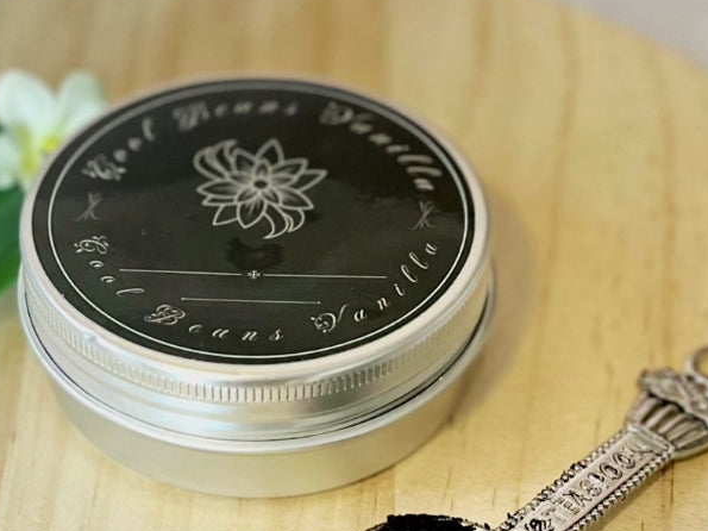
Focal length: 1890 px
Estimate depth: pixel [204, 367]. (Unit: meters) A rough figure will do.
Approximately 0.31 m.
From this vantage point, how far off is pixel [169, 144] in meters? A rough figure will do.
Approximately 0.35 m.
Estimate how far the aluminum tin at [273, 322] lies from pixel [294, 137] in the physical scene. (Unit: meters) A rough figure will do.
Approximately 0.05 m.
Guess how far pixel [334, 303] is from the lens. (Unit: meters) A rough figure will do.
Approximately 0.32 m.
